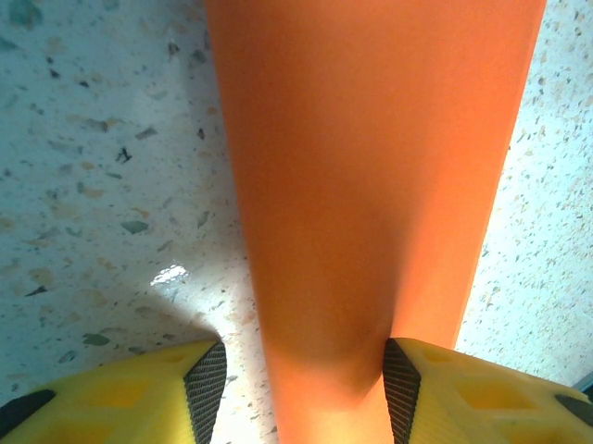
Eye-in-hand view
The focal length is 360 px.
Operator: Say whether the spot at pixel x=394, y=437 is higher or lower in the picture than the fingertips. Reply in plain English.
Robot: In the picture, the spot at pixel x=394, y=437 appears lower than the fingertips.
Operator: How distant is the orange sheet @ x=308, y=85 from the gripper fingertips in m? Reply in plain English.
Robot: Measured from the fingertips, the orange sheet is 0.066 metres away.
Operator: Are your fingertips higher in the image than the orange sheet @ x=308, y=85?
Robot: No.
